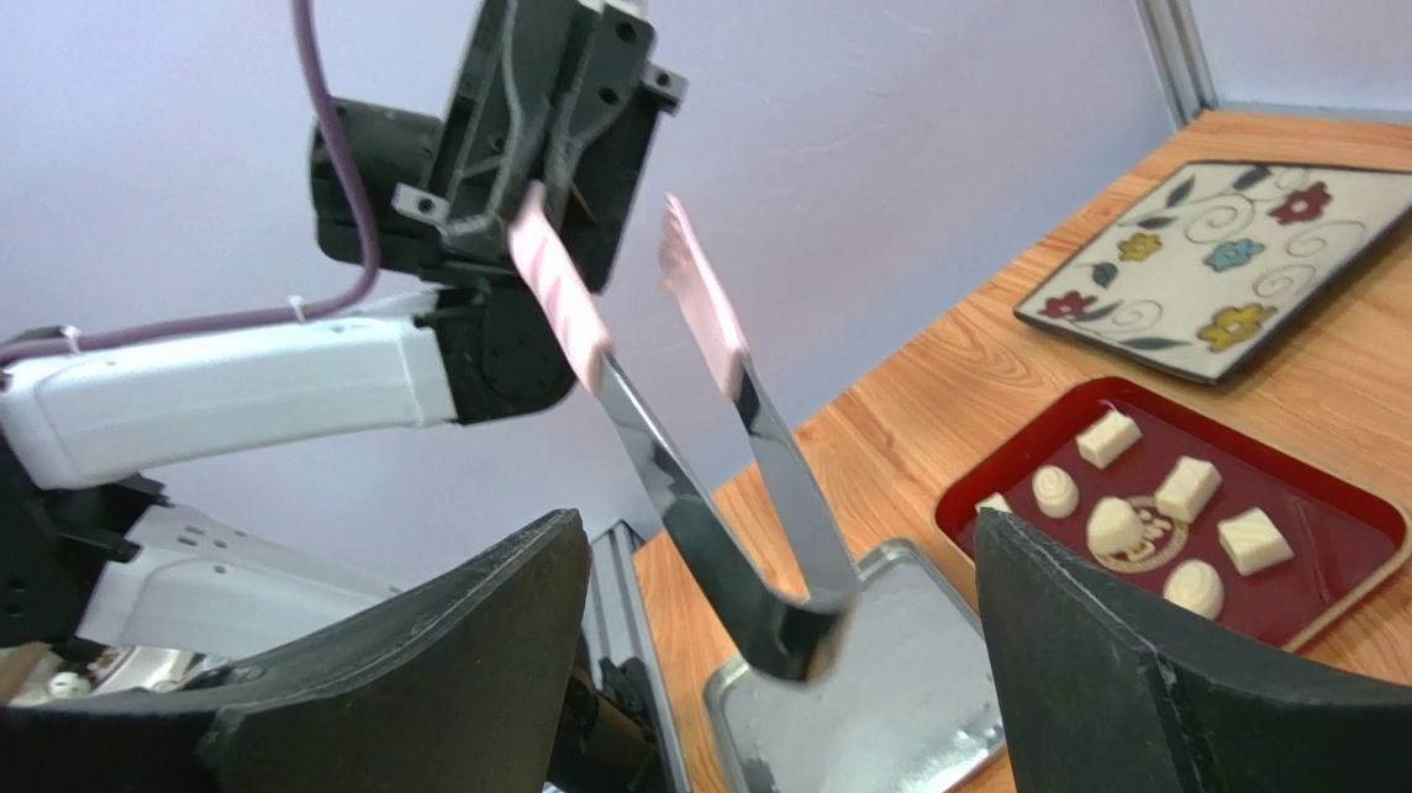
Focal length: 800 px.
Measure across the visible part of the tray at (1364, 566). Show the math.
Physical size ~ 24.5 cm
Edges: (992, 453), (1393, 569)
Size in the image = sqrt((1393 - 992)**2 + (569 - 453)**2) = 417 px
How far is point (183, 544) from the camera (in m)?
0.395
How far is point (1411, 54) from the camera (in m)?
0.590
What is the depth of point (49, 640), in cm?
36.3
